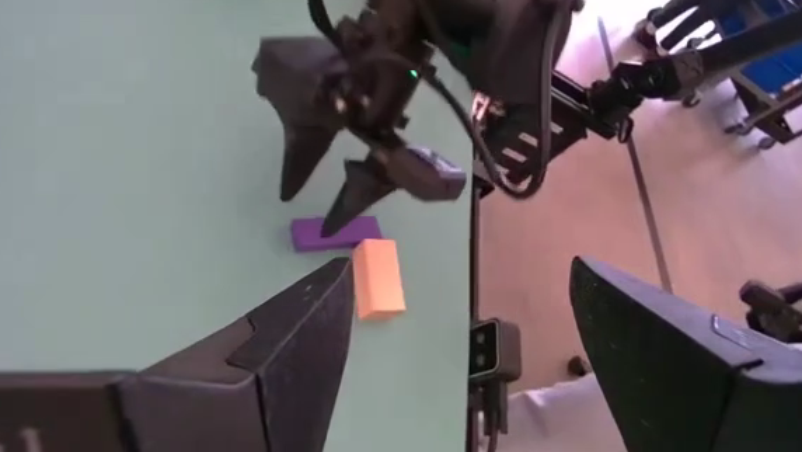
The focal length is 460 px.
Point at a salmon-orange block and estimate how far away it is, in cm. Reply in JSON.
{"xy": [377, 270], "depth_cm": 36.6}
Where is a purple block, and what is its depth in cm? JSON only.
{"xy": [368, 232], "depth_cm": 39.8}
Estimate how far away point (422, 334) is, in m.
0.390
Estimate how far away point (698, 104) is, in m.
3.552
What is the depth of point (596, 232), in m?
2.072
